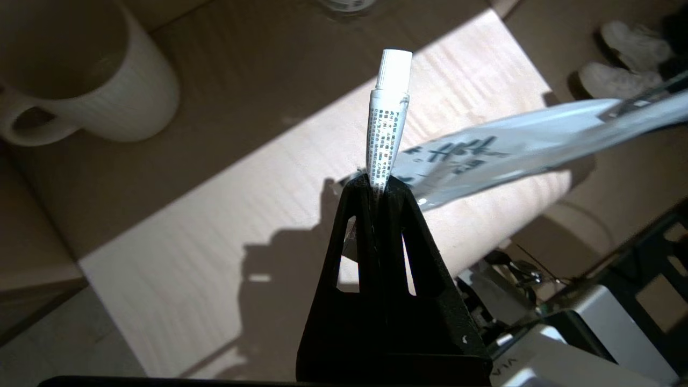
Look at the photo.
Identify the one closer to the camera: the white mug or the small white tube. -> the small white tube
How wide must the gripper open to fit around the small white tube? Measure in cm. -> 1.2 centimetres
Give me the longest visible dimension of the small white tube. Measure in cm. -> 4.7 centimetres
Measure how far the small white tube and the white mug are from each other. Measure in cm. -> 28.7 centimetres
